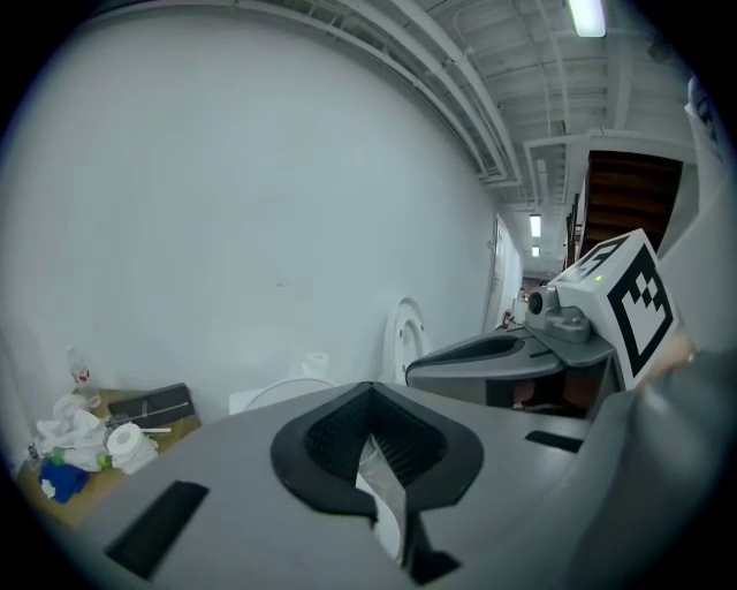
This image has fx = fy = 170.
Prompt: How far off is pixel (260, 361) from whoever took this picture in centimetres?
Response: 61.1 cm

Prompt: Compute the depth of the paper roll located at (318, 367) in camera coordinates. (in centimetres)
Response: 52.7 cm

Prompt: What's the distance between the paper roll located at (318, 367) and pixel (525, 269) in centimetres?
Response: 769.4 cm

Prompt: Could you work out the distance between pixel (386, 140) and pixel (344, 247) in centimetres?
Response: 71.8 cm

Prompt: Pixel (233, 266) to pixel (260, 361), how far in centimetres?
Response: 38.1 cm

Prompt: What distance is pixel (525, 269) from the camera at in centimetres?
Response: 518.1 cm

Prompt: Pixel (344, 247) and pixel (223, 285): which one is nearer to the camera?
Response: Pixel (223, 285)

Prompt: Pixel (210, 285) is less than 20 cm from camera, true? Return a boolean.
Response: False

